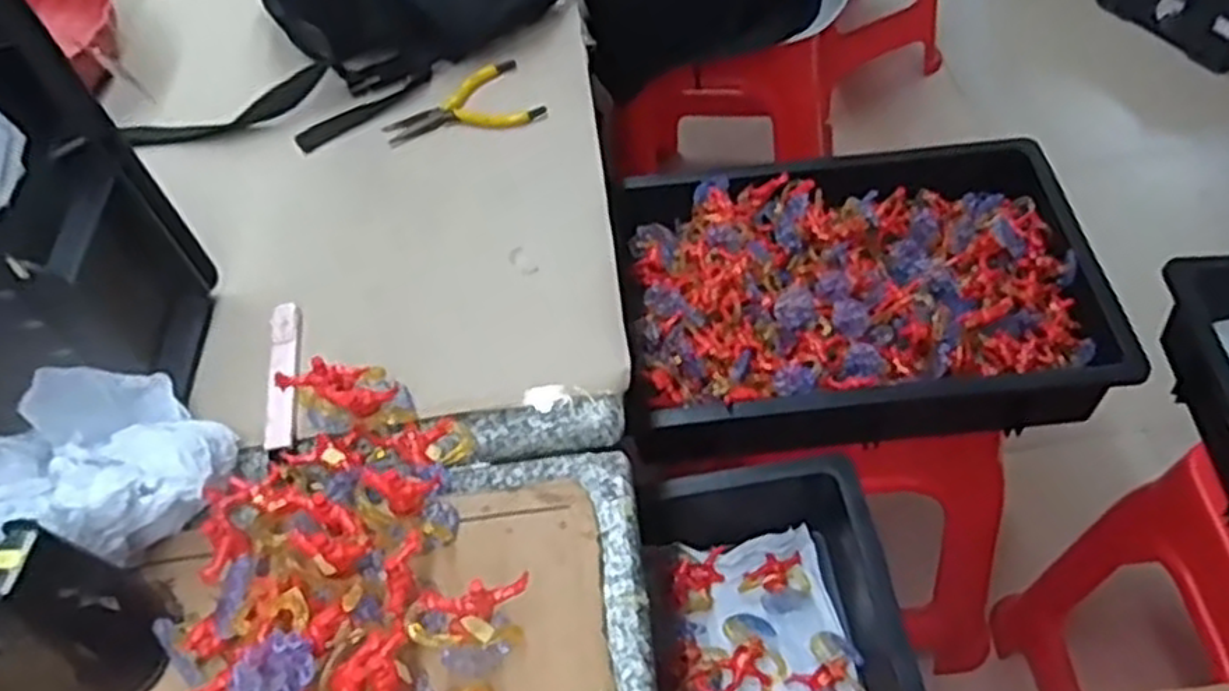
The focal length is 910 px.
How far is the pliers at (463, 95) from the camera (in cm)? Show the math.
Edge pixels: (393, 145), (541, 105)
Real size across the line of sight ≈ 12.5 cm
Size in the image = √((541 - 393)² + (145 - 105)²) = 153 px
Distance = focal length × real size / size in the image = 910 × 12.5 / 153 = 74.3 cm
